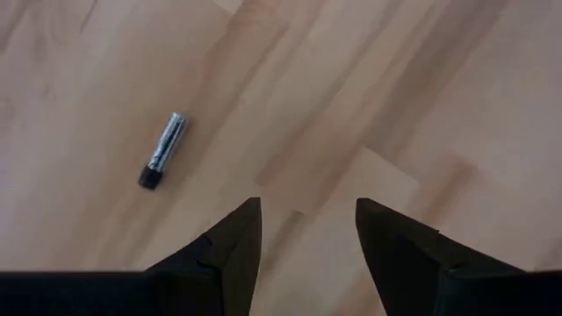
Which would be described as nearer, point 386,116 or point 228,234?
point 228,234

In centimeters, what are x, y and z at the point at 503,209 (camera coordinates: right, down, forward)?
(13.2, 2.9, 16.9)

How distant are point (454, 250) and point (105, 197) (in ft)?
0.538

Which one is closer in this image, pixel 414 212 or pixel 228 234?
pixel 228 234

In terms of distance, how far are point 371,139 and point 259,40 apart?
8.1cm

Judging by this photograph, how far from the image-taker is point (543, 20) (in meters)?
0.157

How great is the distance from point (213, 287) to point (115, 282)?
23mm

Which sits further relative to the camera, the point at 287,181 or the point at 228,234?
the point at 287,181

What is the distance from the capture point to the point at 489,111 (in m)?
0.162

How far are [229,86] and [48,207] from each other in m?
0.119

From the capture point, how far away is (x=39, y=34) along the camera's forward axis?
5.66 inches

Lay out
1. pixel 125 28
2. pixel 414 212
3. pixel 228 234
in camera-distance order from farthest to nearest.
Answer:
pixel 414 212 > pixel 125 28 > pixel 228 234

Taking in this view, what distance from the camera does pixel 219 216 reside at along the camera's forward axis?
160 mm

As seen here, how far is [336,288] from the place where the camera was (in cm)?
16.9

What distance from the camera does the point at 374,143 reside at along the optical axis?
16.0cm

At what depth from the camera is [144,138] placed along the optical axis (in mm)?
153

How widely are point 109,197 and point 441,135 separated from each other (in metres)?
0.189

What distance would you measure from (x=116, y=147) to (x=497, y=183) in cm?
21.8

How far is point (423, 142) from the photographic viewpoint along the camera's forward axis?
6.36 inches

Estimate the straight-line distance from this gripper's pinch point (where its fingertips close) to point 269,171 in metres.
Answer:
0.054

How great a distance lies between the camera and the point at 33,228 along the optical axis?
15.5 centimetres

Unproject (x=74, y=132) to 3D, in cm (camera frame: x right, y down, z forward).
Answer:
(-11.1, -1.5, 15.0)

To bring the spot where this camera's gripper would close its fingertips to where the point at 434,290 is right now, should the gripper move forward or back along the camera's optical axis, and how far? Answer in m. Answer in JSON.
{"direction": "back", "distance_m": 0.048}

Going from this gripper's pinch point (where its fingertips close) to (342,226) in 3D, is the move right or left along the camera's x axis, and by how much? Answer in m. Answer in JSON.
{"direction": "right", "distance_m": 0.025}

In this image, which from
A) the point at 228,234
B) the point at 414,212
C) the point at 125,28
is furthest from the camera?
the point at 414,212

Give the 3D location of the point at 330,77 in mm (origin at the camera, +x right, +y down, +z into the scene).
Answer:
(26, -45, 154)

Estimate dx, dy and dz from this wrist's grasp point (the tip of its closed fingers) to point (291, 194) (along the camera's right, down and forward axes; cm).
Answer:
(-0.5, 0.0, 5.1)
